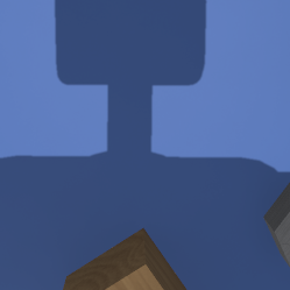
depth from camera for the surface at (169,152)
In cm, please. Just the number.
20.8

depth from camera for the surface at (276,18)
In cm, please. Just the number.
19.8

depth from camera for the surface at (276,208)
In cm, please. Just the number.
20.8

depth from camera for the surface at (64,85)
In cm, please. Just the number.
20.1

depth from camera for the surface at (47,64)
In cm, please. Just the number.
19.9

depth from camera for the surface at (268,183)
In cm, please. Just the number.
21.1

